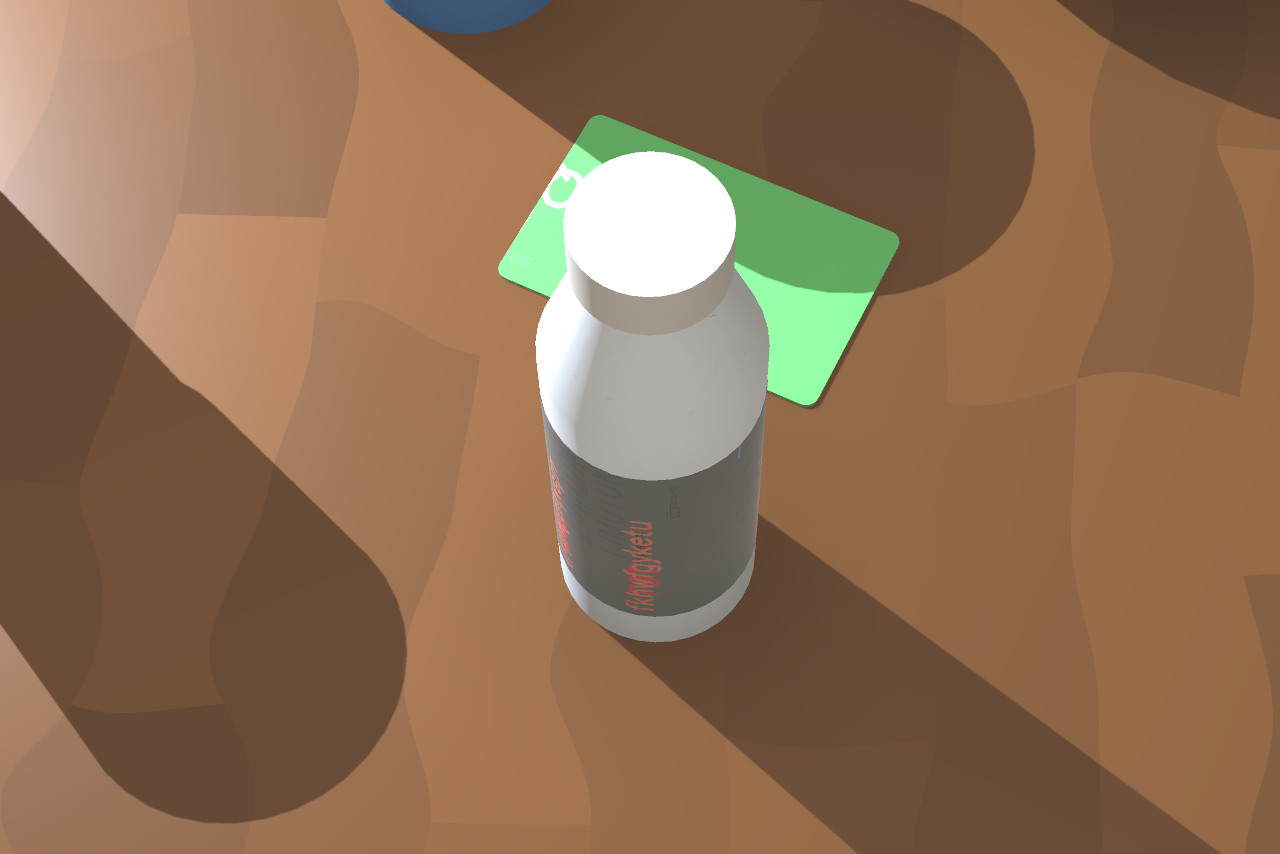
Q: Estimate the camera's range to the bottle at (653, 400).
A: 39.4 centimeters
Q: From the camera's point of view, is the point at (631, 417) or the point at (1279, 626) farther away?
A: the point at (1279, 626)
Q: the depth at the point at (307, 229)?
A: 54.0 centimeters
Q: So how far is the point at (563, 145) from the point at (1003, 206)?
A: 11.2 centimeters
